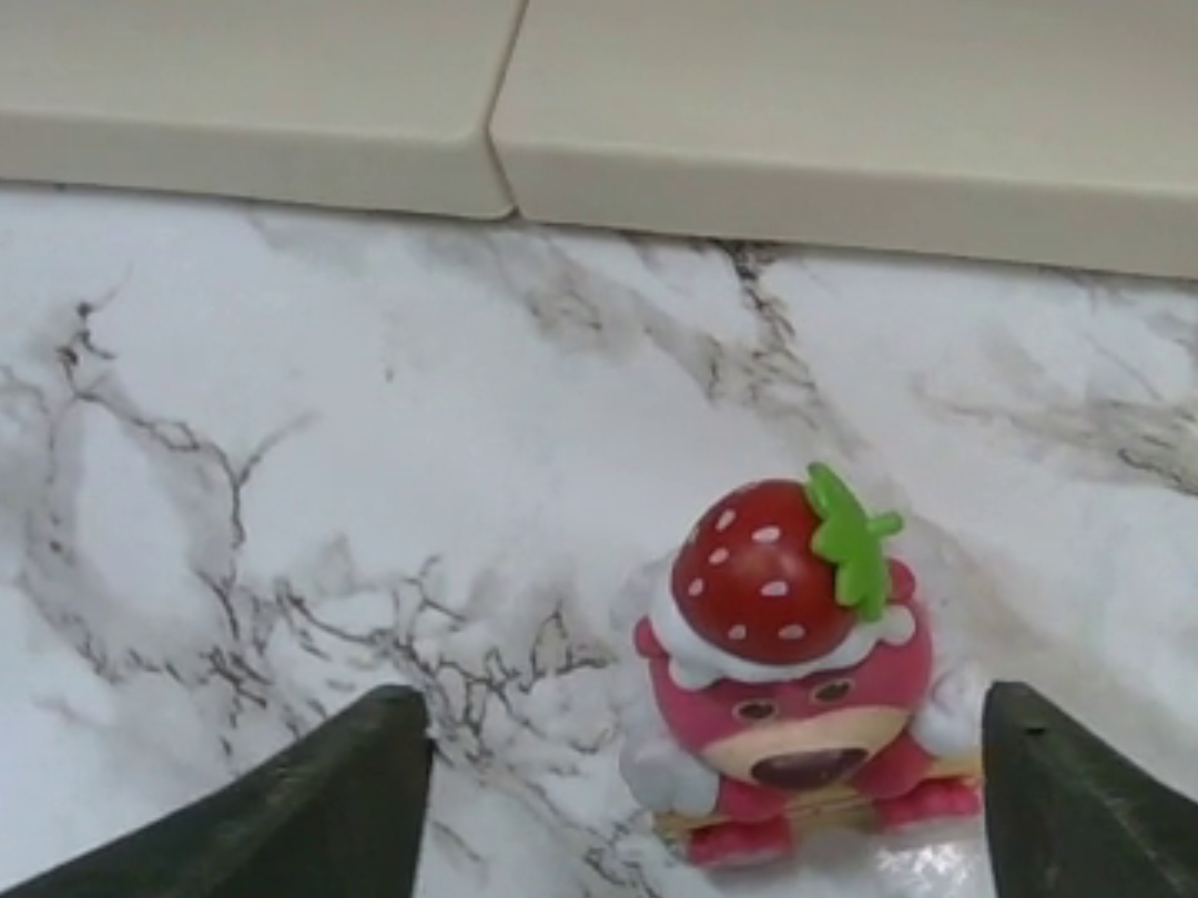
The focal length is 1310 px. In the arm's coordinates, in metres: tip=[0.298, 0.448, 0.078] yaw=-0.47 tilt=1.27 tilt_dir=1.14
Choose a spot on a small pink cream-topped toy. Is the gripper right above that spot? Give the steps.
Small pink cream-topped toy: pixel (816, 706)
Spot straight below the gripper: (718, 748)
Offset right in the image ≈ 0.012 m
Offset up in the image ≈ 0.004 m
Image right, in the arm's axes = (cos(yaw), sin(yaw)) = (cos(-0.47), sin(-0.47)) = (0.892, -0.453)
Image up, in the arm's axes = (-sin(yaw), cos(yaw)) = (0.453, 0.892)
Move = offset right * image right + offset up * image up = 0.012 * (0.892, -0.453) + 0.004 * (0.453, 0.892) = (0.013, -0.002) m
New position = tip + move = (0.298, 0.448) + (0.013, -0.002) = (0.311, 0.446) m
Distance to move = sqrt(0.013^2 + (-0.002)^2) = 0.013 m
Lined up (within 0.02 m)? 0.013 < 0.02, so yes
